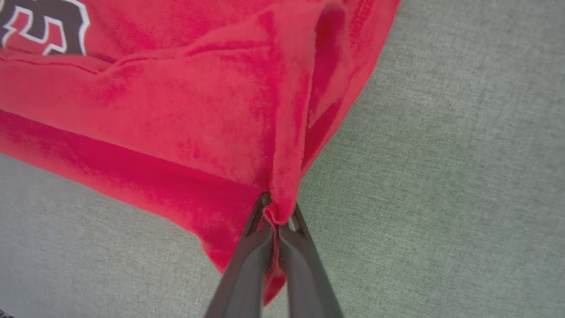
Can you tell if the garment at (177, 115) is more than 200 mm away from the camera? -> No.
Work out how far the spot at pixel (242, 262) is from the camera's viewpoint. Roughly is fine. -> Roughly 66 mm from the viewpoint.
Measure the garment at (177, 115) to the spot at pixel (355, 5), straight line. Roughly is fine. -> Somewhere around 99 mm.
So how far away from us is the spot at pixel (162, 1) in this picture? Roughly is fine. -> The spot at pixel (162, 1) sits about 121 mm away.
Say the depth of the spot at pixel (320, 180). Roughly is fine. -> It's roughly 129 mm from the lens.
